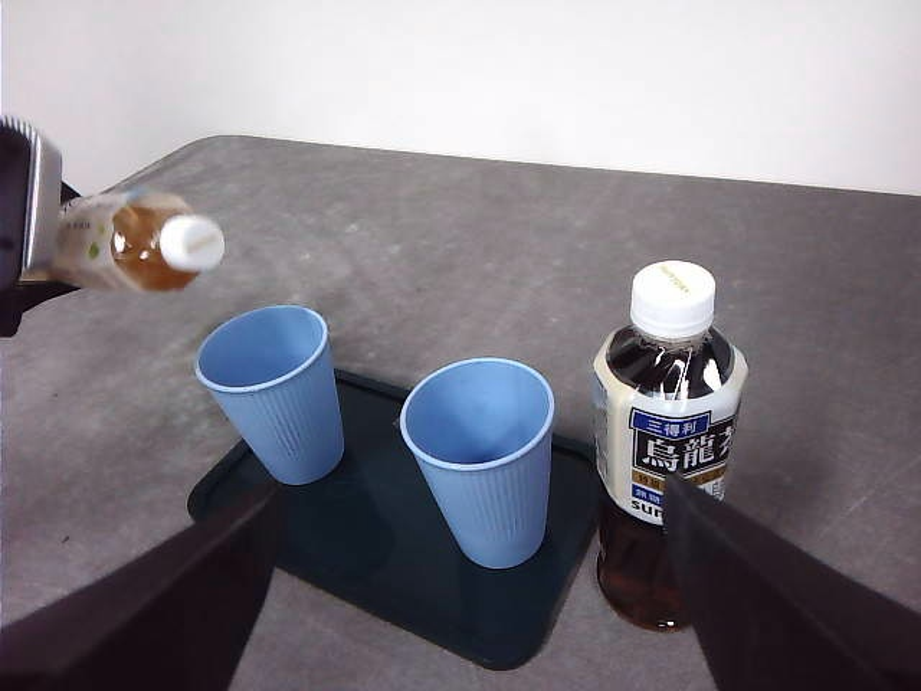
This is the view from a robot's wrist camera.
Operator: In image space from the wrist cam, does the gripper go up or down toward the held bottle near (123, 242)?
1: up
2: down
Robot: 1
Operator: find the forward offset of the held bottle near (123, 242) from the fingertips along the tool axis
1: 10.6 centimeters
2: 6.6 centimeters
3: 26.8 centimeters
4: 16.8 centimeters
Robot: 4
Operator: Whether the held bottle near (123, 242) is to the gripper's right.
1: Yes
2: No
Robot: 2
